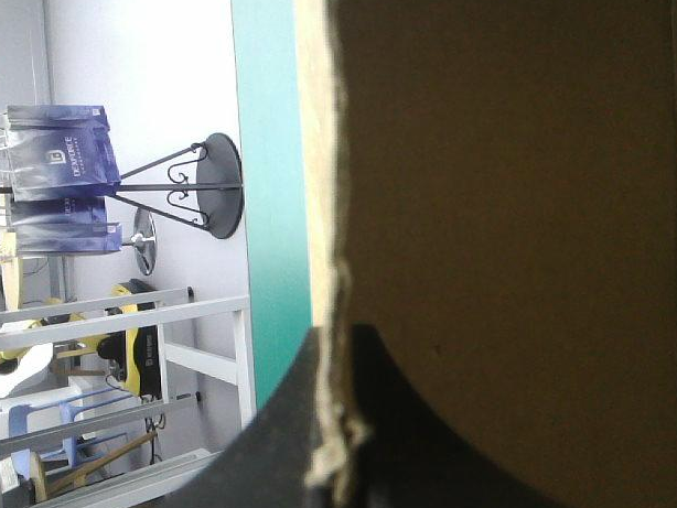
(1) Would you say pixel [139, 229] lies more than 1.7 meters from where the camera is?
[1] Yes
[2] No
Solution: [1]
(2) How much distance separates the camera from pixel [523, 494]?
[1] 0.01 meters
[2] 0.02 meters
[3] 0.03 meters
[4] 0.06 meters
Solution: [4]
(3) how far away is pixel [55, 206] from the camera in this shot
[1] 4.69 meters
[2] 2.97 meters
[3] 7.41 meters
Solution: [2]
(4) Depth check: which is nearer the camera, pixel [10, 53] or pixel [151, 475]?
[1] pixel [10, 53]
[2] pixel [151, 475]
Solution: [2]
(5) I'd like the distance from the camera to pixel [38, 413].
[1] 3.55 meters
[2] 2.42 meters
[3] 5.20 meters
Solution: [1]
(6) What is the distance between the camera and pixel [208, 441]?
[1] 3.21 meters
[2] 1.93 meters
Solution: [1]
